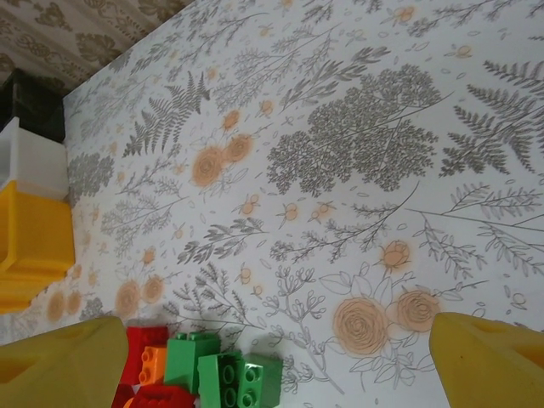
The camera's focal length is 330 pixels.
Input: A stop to keep the red brick at (x=144, y=338) from being dragged toward the gripper should go on which side of the red brick at (x=144, y=338), left or right, in the camera's view?
A: right B: left
Output: A: right
Input: If the camera swivels sideways, in which direction, right or left, is the red brick at (x=144, y=338) lost before it is ever centred?
A: left B: right
Output: B: right
